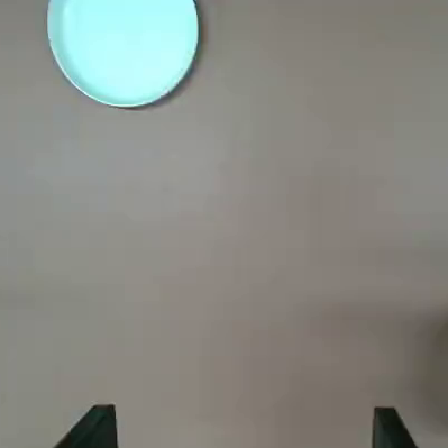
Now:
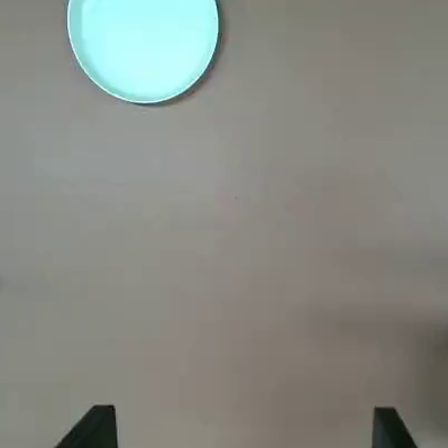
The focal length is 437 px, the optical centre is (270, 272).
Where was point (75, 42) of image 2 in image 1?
[56, 46]
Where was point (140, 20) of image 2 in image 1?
[121, 24]
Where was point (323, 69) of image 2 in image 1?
[306, 63]
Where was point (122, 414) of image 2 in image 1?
[123, 418]
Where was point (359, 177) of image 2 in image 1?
[347, 171]
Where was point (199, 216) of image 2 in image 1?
[188, 216]
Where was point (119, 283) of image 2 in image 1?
[112, 286]
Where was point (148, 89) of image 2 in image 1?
[132, 92]
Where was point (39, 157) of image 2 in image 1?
[28, 165]
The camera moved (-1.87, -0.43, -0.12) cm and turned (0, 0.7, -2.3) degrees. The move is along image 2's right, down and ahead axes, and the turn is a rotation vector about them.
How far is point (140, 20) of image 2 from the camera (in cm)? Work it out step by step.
Same point in image 1: (121, 24)
Lens distortion: small
Without the rotation = (121, 24) rotated by (0, -0.7, 2.3) degrees = (125, 17)
Disparity in x = 125 - 140 = -15 px
Pixels from centre = 125 - 270 = -145 px
Depth = (focal length * move right - pixels from centre * move ahead) / disparity = (437 * (-1.87) - (-145) * (-0.12)) / (-15) = (-817.19 - 17.4) / (-15) = -834.59 / (-15) = 55.6 cm
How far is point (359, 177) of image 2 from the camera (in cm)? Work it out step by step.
Same point in image 1: (347, 171)
Lens distortion: small
Without the rotation = (347, 171) rotated by (0, -0.7, 2.3) degrees = (345, 174)
Disparity in x = 345 - 359 = -14 px
Pixels from centre = 345 - 270 = 75 px
Depth = (focal length * move right - pixels from centre * move ahead) / disparity = (437 * (-1.87) - 75 * (-0.12)) / (-14) = (-817.19 - (-9)) / (-14) = -808.19 / (-14) = 57.7 cm
